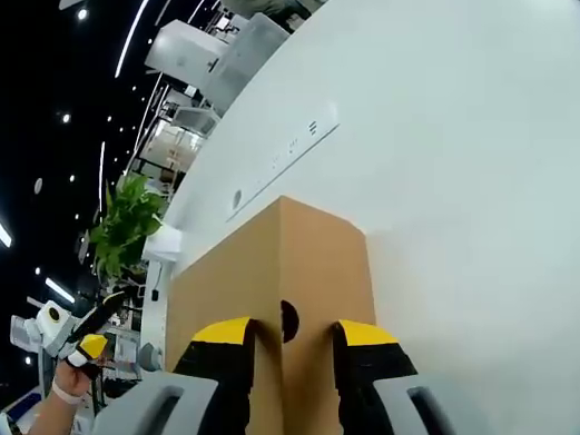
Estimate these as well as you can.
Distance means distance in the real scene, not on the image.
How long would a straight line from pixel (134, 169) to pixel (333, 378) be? 651.5 centimetres
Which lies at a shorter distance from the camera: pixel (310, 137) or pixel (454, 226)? Pixel (454, 226)
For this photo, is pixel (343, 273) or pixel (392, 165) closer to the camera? Pixel (343, 273)
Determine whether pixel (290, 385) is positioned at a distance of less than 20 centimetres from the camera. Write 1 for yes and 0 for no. 1
